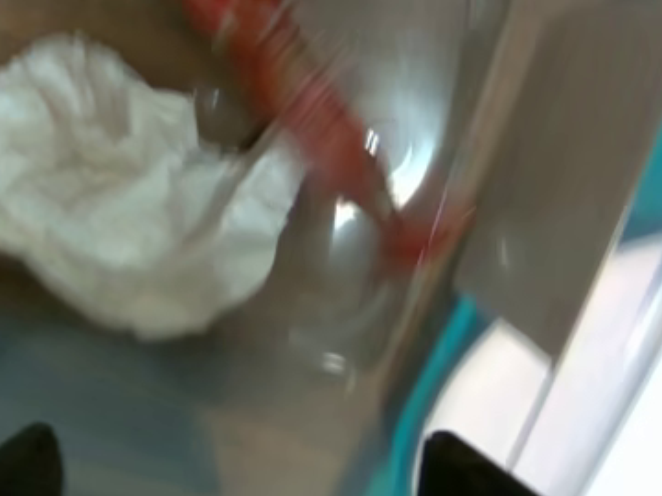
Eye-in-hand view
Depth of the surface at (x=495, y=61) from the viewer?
approx. 20.1 centimetres
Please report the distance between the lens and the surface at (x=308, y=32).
approx. 19.4 centimetres
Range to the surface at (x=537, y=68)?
approx. 20.3 centimetres
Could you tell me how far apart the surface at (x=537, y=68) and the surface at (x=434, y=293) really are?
approx. 8.0 centimetres
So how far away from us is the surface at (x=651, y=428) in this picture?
approx. 23.1 centimetres
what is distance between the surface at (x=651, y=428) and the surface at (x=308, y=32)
approx. 18.5 centimetres
